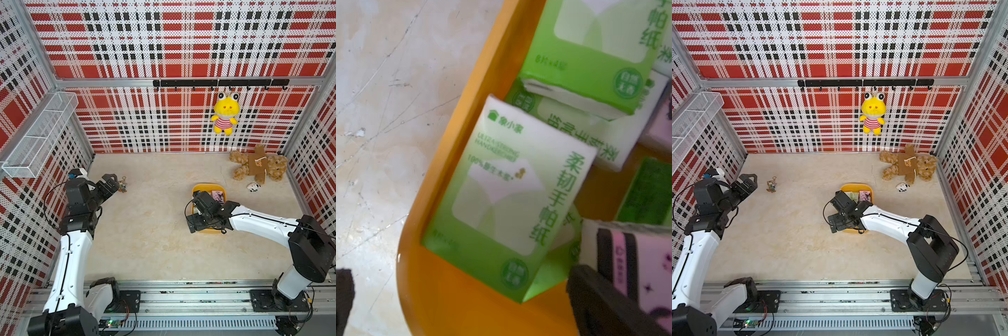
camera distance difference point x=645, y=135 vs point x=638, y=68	4 cm
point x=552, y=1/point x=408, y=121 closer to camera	Point x=552, y=1
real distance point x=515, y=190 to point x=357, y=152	13 cm
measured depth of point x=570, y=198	11 cm
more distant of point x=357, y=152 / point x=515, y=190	Point x=357, y=152
